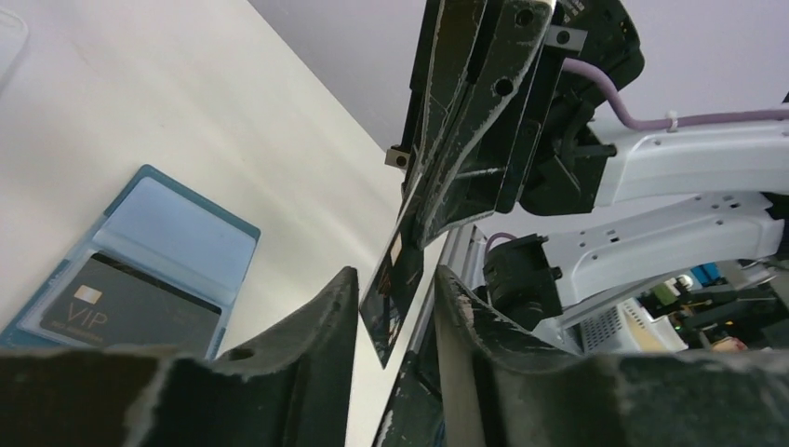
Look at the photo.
Q1. For someone standing behind the camera and looking the same way, is the card holder at (166, 241) to their right or left?
A1. Left.

Q2. If the card holder at (166, 241) were pushed sideways toward the image's middle, would it go right or left?
A2. Right.

